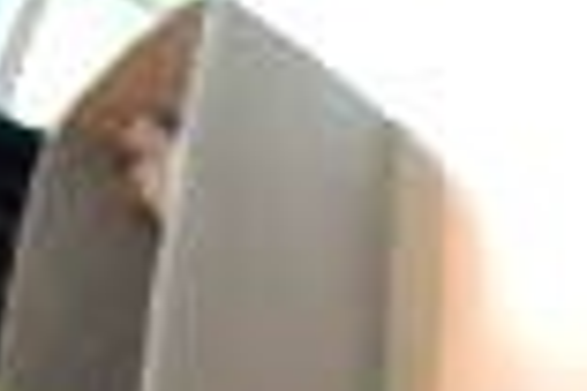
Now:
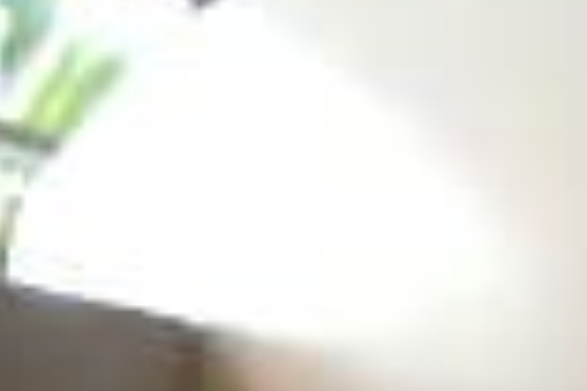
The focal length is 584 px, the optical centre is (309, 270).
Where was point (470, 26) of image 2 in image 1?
out of view
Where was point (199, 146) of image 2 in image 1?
out of view
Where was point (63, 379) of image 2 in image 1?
[295, 106]
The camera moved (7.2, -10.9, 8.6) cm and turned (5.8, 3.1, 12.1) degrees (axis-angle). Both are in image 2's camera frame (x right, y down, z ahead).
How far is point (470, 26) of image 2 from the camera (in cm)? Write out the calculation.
Match in image 1: out of view, so can't triangulate
Depth by eye ≈ 25.3 cm
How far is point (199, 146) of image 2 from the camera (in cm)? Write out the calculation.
Match in image 1: out of view, so can't triangulate
Depth by eye ≈ 38.0 cm
